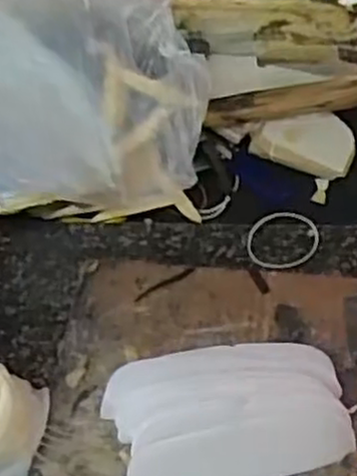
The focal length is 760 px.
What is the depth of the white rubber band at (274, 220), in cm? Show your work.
Endpoints: (245, 242), (320, 242)
Physical size ≈ 6.3 cm
Size in pixels = 320 − 245 = 75 px
Depth = focal length × physical size ÷ size in pixels = 760 × 6.3 ÷ 75 = 63.8 cm
